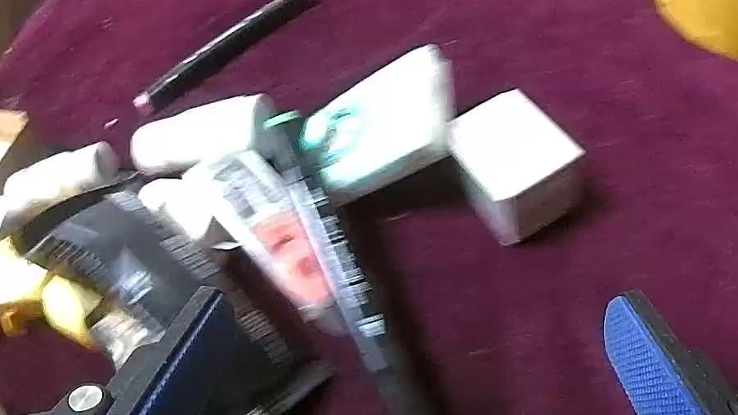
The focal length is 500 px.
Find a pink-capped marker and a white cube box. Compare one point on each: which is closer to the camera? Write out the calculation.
Pink-capped marker: at (230, 45), depth: about 32.5 cm
White cube box: at (516, 171), depth: about 18.2 cm
Comparison: 18.2 < 32.5
Closer to the camera: white cube box
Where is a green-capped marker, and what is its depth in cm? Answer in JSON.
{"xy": [345, 262], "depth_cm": 18.3}
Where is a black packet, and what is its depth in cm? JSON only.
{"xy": [132, 254], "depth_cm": 16.8}
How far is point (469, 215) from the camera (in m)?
0.217
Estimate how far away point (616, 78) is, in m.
0.250
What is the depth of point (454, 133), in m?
0.200
